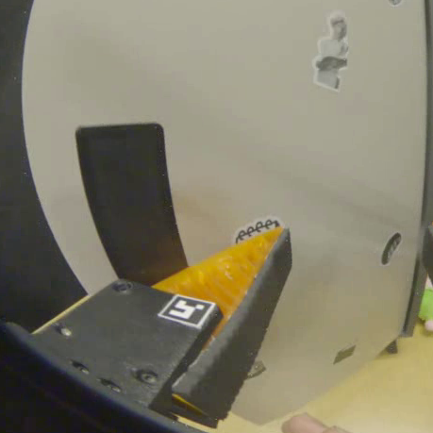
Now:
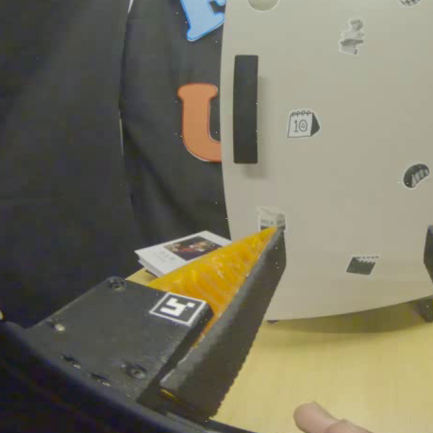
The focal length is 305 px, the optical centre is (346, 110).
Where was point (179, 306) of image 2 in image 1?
on the gripper
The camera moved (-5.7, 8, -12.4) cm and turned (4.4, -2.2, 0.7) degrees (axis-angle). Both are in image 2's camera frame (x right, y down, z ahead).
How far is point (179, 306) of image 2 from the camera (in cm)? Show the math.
Same point in image 1: it moves with the camera, so can't triangulate
Estimated depth ≈ 5.8 cm
